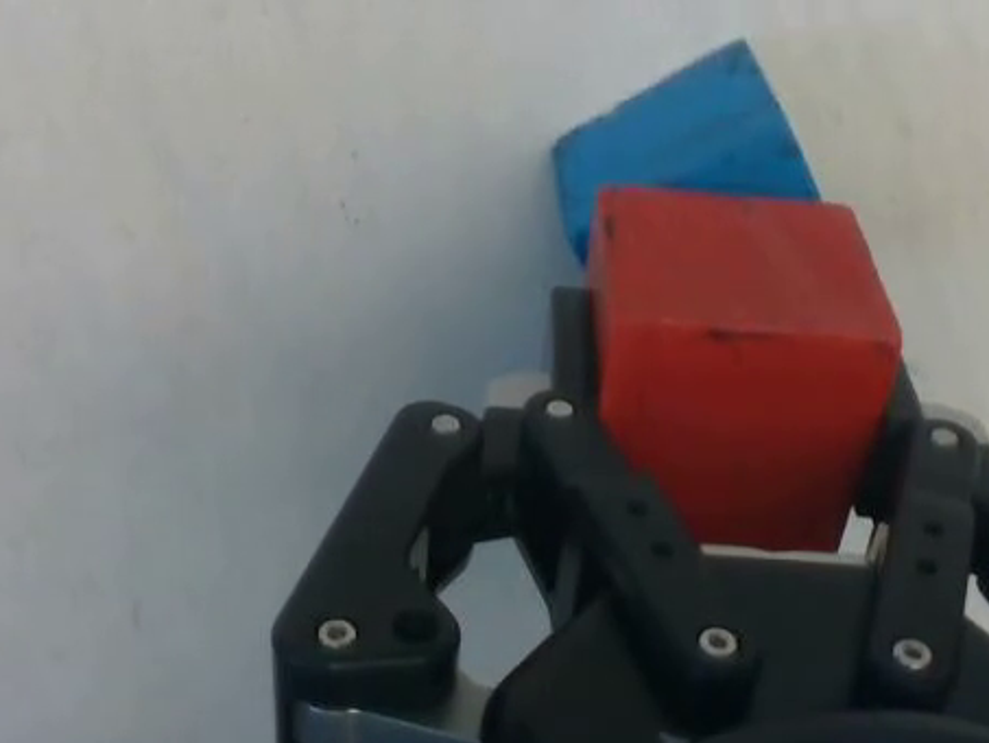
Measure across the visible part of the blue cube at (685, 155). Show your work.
Real size: about 5.0 cm
Opposite edges: (560, 206), (785, 116)
Size in the image = sqrt((785 - 560)^2 + (206 - 116)^2) = 242 px
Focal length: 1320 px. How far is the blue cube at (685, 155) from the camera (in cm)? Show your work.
Depth = focal length * real size / size in the image = 1320 * 5.0 / 242 = 27.3 cm
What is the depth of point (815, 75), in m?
0.306
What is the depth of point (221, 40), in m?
0.293
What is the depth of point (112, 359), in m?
0.340
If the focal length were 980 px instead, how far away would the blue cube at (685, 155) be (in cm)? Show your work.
Depth = focal length * real size / size in the image = 980 * 5.0 / 242 = 20.2 cm
